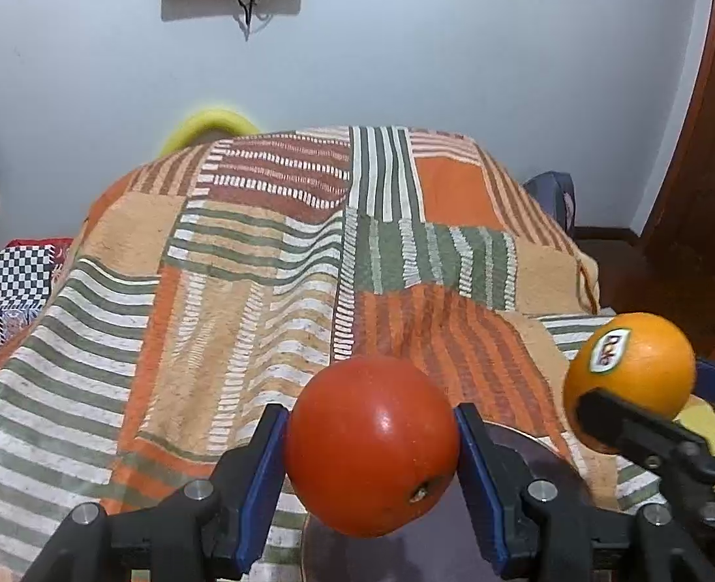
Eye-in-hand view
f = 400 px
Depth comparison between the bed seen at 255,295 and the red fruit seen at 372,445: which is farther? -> The bed lies farther out.
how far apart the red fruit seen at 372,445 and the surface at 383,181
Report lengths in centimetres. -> Around 48.0 cm, point to point.
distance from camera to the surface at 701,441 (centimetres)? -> It's roughly 8.2 cm from the lens.
